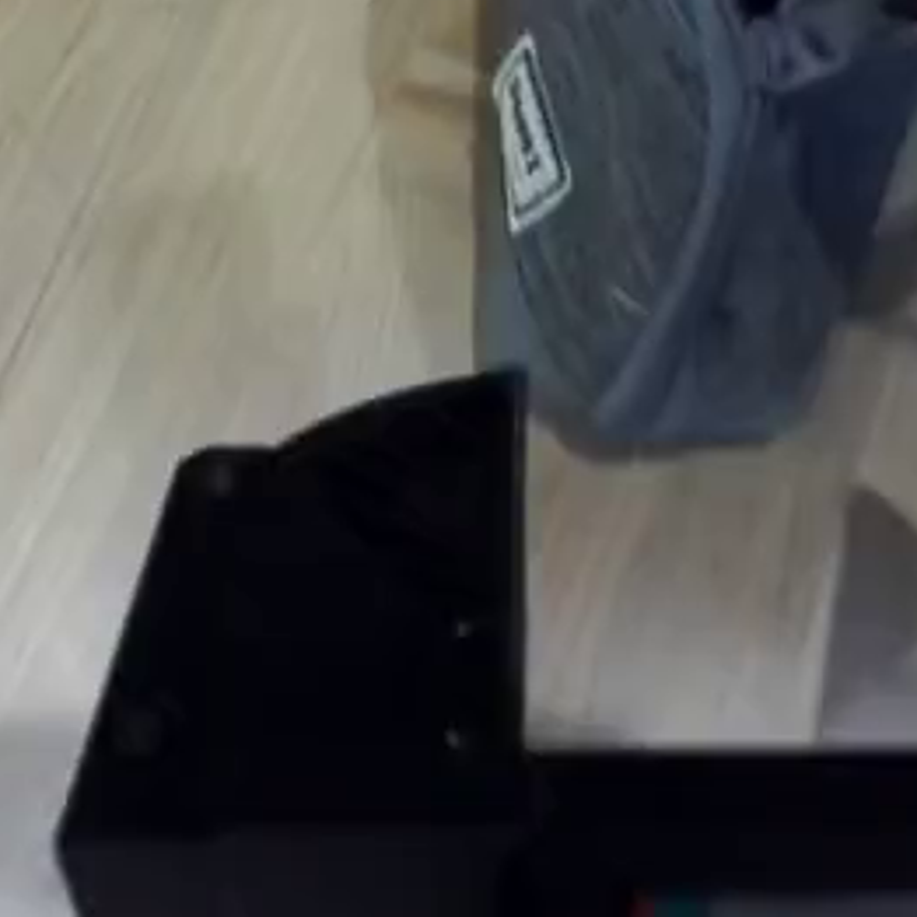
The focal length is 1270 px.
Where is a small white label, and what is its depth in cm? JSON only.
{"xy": [537, 180], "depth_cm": 27.6}
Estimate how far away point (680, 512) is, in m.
0.290
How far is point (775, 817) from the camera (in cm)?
9.3
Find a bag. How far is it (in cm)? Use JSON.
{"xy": [701, 124], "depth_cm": 23.3}
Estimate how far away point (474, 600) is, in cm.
11.4
